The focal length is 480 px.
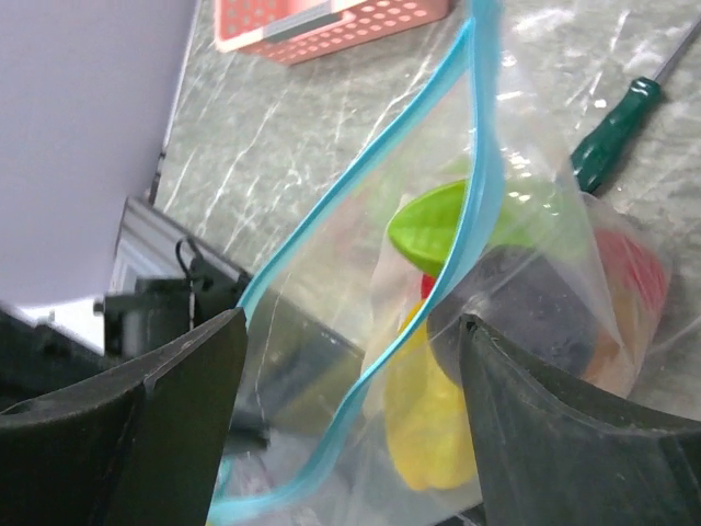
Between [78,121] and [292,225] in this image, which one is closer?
[292,225]

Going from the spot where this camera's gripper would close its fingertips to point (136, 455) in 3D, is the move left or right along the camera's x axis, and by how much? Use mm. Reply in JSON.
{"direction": "left", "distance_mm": 36}

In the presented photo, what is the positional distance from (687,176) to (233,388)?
11.71 inches

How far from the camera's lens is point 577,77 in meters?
0.33

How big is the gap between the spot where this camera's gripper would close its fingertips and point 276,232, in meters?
0.38

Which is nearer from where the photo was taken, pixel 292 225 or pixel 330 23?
pixel 330 23

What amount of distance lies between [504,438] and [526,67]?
12.80 inches

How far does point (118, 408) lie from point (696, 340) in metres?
0.32

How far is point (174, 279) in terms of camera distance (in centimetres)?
46.3

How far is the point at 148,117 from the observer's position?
26.87 inches

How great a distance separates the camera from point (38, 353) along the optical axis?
0.16m

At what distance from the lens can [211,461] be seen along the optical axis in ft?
0.39

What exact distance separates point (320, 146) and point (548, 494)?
1.430 feet

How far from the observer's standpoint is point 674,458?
0.146ft

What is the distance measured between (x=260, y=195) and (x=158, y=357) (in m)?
0.45

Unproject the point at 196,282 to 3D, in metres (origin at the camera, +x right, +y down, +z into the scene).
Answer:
(-0.185, 0.023, 0.580)

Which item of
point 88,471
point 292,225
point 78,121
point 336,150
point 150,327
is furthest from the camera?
point 78,121

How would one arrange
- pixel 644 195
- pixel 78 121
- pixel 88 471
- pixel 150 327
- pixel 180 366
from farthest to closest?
pixel 78 121 → pixel 150 327 → pixel 644 195 → pixel 180 366 → pixel 88 471

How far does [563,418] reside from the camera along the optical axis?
6.8cm

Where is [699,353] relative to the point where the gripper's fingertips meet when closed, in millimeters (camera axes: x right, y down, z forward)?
(213, 37, 131)

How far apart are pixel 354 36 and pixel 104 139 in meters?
0.41

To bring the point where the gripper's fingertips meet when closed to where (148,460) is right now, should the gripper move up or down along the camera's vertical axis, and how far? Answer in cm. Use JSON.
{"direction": "down", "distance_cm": 1.7}

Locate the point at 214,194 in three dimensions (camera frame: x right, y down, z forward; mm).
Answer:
(-167, -84, 587)

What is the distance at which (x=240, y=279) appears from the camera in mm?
545

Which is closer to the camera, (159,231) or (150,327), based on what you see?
(150,327)

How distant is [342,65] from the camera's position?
18.13 inches

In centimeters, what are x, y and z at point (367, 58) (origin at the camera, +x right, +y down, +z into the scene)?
(1.6, -19.1, 44.1)
